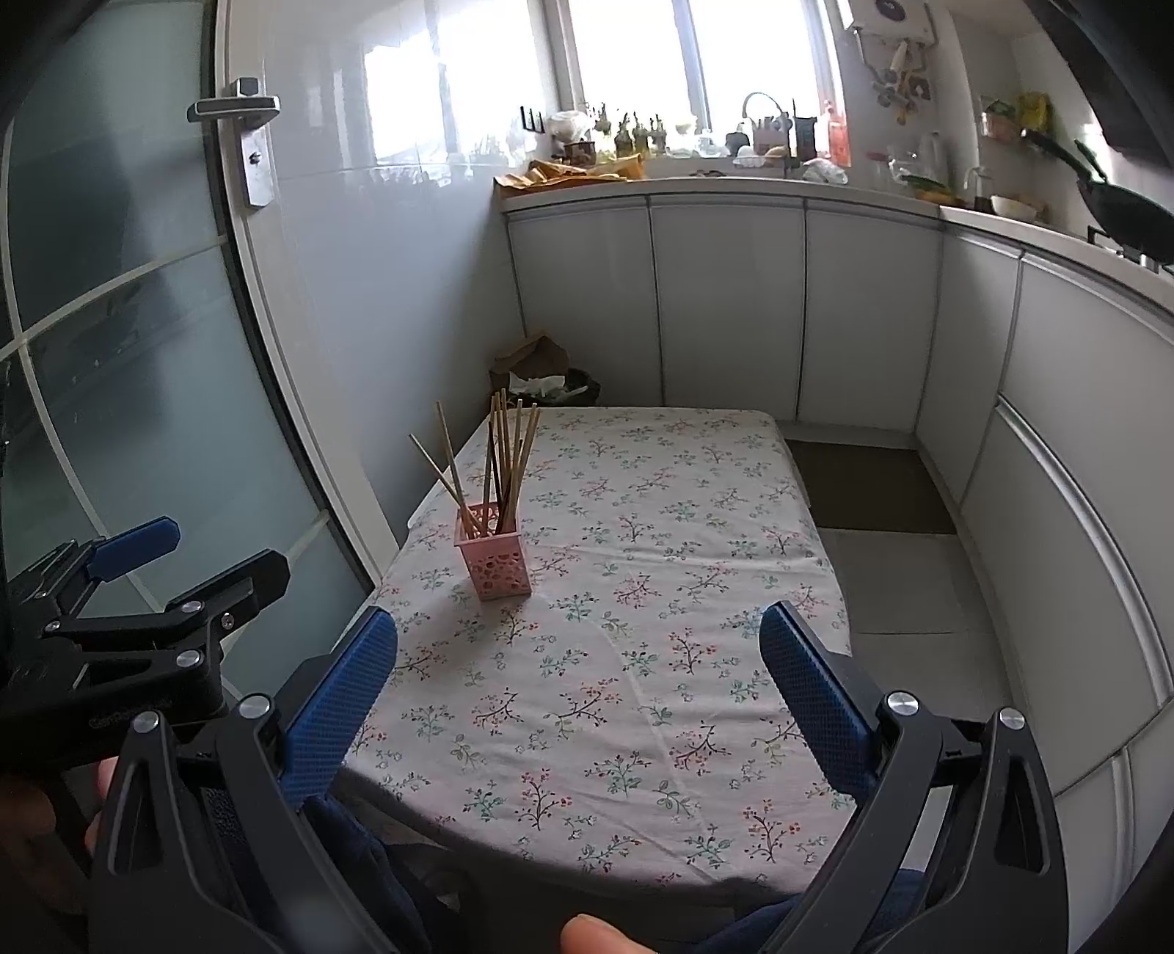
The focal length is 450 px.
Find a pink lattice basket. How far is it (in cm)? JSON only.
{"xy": [495, 558], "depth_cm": 50.7}
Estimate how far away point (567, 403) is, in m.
1.049
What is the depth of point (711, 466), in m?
0.711
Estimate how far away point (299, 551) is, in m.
0.471
